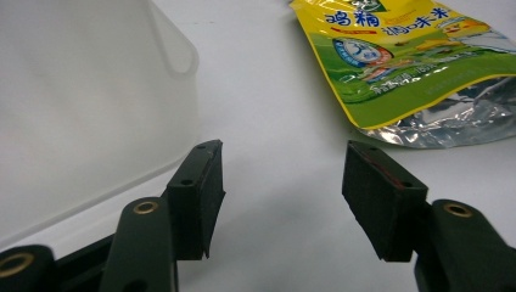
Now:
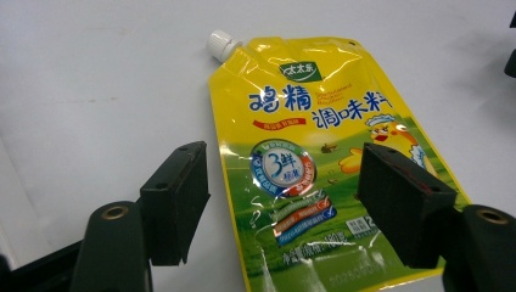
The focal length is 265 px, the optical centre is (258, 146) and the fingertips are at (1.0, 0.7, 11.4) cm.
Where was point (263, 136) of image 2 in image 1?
[341, 35]
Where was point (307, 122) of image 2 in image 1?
[377, 32]
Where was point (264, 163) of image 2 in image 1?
[345, 46]
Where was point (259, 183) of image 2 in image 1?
[343, 57]
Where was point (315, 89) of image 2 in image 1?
[382, 16]
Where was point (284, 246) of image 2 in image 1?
[374, 84]
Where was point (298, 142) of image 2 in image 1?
[373, 41]
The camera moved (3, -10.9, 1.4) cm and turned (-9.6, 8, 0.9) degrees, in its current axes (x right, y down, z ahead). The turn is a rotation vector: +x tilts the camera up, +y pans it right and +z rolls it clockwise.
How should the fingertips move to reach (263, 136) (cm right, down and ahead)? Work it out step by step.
Same point in image 1: (341, 35)
Lens distortion: small
With the camera's turn undone = (341, 35) rotated by (9.6, -8, -0.9) degrees = (305, -18)
Shift in y = -18 - 136 = -154 px
Pixels from centre = -18 - 146 = -164 px
Depth = (focal length * move down - pixels from centre * move ahead) / shift = (265 * (-10.9) - (-164) * 1.4) / (-154) = (-2888.5 - (-229.6)) / (-154) = -2658.9 / (-154) = 17.3 cm
Right of the camera = (x - centre x) * depth / focal length = (263 - 258) * 17.3 / 265 = 0.3 cm
Down from the camera = (y - centre y) * depth / focal length = (136 - 146) * 17.3 / 265 = -0.7 cm
Offset = (right, down, depth) - fingertips = (0.3, -0.7, 17.3) - (1.0, 0.7, 11.4) = (-0.7, -1.4, 5.9) cm
Between the fingers? no
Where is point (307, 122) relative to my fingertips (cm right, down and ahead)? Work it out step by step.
Same point in image 1: (377, 32)
Lens distortion: small
With the camera's turn undone = (377, 32) rotated by (9.6, -8, -0.9) degrees = (341, -19)
Shift in y = -19 - 122 = -141 px
Pixels from centre = -19 - 146 = -165 px
Depth = (focal length * move down - pixels from centre * move ahead) / shift = (265 * (-10.9) - (-165) * 1.4) / (-141) = (-2888.5 - (-231)) / (-141) = -2657.5 / (-141) = 18.8 cm
Right of the camera = (x - centre x) * depth / focal length = (307 - 258) * 18.8 / 265 = 3.5 cm
Down from the camera = (y - centre y) * depth / focal length = (122 - 146) * 18.8 / 265 = -1.7 cm
Offset = (right, down, depth) - fingertips = (3.5, -1.7, 18.8) - (1.0, 0.7, 11.4) = (2.5, -2.4, 7.4) cm
Between the fingers? no
